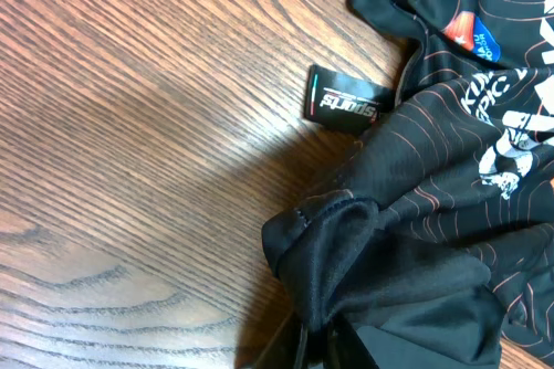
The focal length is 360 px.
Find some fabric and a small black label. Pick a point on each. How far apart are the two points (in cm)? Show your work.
Fabric: pixel (481, 231), depth ~ 21.9 cm
Small black label: pixel (348, 101), depth ~ 19.7 cm
Gap in the image plane ~ 11.1 cm
Depth gap = 21.9 - 19.7 = 2.2 cm
Distance = sqrt(gap in the image plane**2 + depth gap**2) = sqrt(11.1**2 + 2.2**2) = 11.3 cm
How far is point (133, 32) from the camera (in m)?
0.17
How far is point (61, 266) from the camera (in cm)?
16.5
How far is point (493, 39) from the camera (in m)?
0.21
